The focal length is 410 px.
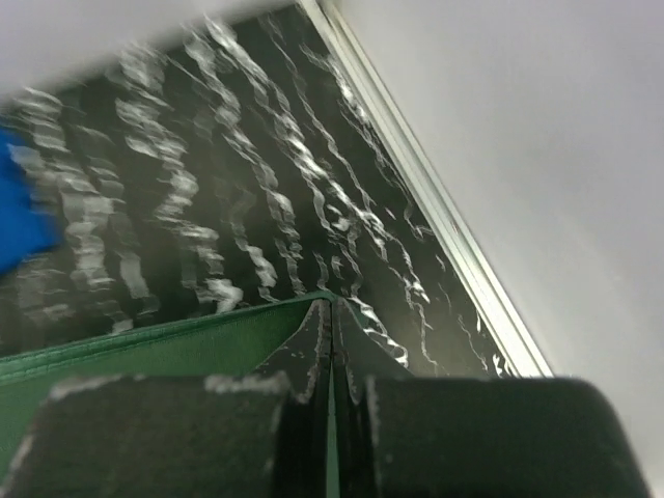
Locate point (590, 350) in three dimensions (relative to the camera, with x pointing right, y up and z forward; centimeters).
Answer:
(26.3, -10.0, 41.5)

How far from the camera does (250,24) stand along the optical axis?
55.4 centimetres

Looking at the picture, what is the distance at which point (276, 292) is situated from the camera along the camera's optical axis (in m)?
0.478

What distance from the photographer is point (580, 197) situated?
0.336 m

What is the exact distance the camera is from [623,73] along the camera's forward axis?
0.256 meters

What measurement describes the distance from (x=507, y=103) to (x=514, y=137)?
32 mm

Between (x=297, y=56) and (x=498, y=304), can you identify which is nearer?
(x=498, y=304)

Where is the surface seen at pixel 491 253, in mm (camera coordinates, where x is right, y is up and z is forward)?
(189, 0, 495)

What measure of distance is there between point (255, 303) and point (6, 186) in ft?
1.065

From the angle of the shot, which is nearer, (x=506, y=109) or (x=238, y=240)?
(x=506, y=109)

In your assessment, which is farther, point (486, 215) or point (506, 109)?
point (486, 215)

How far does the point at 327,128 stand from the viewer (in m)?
0.525

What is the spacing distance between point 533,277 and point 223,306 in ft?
1.159

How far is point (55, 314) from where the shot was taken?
18.24 inches

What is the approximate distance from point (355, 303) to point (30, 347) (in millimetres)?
372

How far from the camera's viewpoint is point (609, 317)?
370 millimetres

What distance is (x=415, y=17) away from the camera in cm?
43.3
